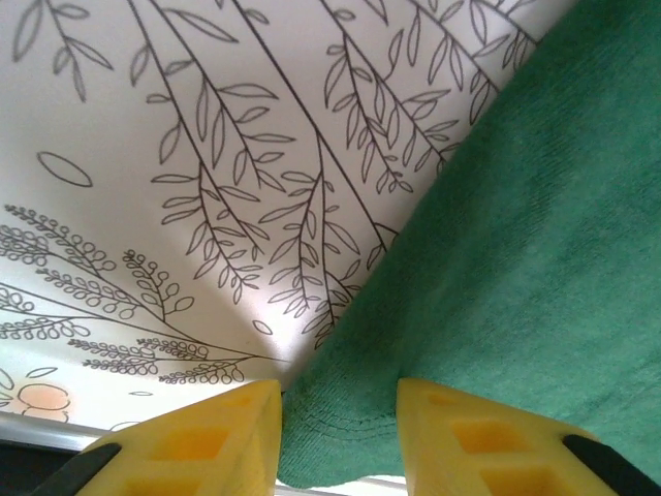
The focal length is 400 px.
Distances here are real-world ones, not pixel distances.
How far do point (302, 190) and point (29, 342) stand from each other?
2.57 inches

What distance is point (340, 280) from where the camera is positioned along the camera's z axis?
0.274ft

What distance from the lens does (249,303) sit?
0.275ft

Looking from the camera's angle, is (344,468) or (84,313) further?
(344,468)

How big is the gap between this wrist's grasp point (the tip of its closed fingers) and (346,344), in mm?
15

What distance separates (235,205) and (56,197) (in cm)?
2.8

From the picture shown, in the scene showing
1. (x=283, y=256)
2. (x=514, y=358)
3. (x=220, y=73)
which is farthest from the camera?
(x=514, y=358)

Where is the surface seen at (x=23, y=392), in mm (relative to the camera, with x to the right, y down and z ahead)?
(-71, 33, 90)

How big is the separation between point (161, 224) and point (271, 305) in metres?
0.03

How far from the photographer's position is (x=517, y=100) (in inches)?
2.52

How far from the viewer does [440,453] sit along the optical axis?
0.201 ft

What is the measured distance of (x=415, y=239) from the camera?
0.253 feet

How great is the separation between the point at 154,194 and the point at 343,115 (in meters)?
0.03

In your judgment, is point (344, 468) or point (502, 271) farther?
point (344, 468)

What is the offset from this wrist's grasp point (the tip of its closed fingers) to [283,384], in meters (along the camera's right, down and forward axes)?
(-0.015, 0.000, 0.009)

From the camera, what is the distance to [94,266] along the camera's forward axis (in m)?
0.07

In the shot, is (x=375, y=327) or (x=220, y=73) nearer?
(x=220, y=73)

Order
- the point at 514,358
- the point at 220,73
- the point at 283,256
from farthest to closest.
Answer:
the point at 514,358
the point at 283,256
the point at 220,73

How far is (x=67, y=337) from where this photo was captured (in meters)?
0.08

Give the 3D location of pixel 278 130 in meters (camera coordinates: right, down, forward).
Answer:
(-0.009, -0.019, 0.063)

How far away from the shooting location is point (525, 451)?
0.06 m

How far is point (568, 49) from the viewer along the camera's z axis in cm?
6.1

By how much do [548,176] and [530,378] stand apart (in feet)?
0.20

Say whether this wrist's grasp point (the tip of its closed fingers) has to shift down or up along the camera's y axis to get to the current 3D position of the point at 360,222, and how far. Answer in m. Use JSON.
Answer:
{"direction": "up", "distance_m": 0.039}

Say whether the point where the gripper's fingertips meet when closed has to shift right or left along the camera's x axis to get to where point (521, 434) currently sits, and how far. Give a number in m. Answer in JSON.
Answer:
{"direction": "right", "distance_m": 0.029}

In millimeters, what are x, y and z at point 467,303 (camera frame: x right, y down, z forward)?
(29, 12, 89)

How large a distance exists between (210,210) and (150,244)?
1.3 centimetres
